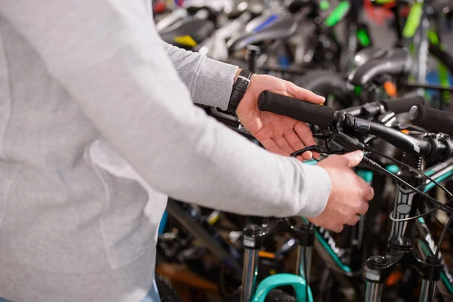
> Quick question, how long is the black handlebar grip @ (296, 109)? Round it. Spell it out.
Twelve centimetres
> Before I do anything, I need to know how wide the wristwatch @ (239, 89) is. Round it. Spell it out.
Two centimetres
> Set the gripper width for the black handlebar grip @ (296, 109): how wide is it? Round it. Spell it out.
Three centimetres
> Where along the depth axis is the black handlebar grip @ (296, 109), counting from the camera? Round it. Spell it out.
One hundred eighteen centimetres
